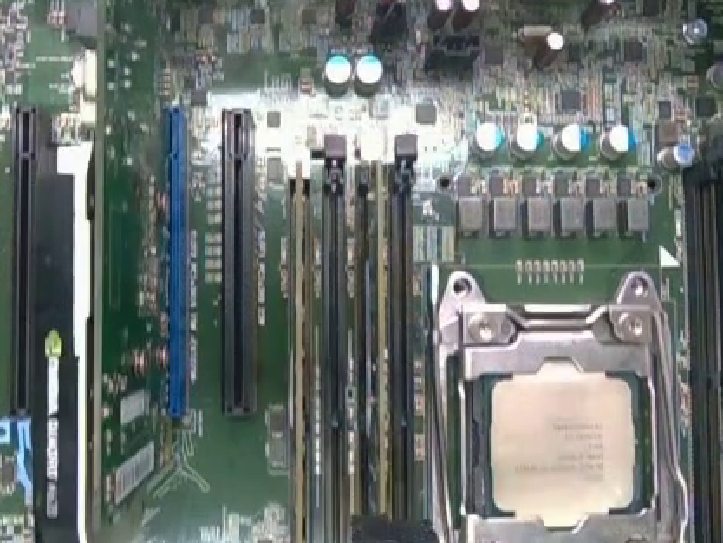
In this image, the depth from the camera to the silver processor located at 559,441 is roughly 20.4 centimeters.
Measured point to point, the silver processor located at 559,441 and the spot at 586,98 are 10.7 centimeters apart.
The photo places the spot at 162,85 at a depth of 18.7 centimeters.
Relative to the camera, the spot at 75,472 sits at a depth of 13.4 centimeters.
